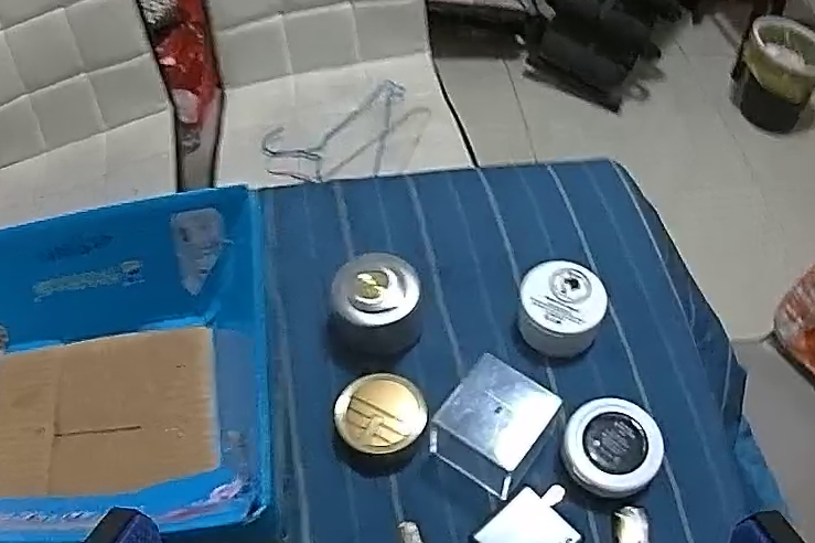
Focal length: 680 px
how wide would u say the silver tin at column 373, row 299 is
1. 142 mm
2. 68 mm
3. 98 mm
2.
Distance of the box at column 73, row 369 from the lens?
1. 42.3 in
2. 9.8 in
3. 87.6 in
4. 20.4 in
4.
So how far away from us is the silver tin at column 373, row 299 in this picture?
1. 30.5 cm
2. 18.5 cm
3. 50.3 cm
3.
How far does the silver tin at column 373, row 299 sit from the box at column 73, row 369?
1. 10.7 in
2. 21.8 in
1.
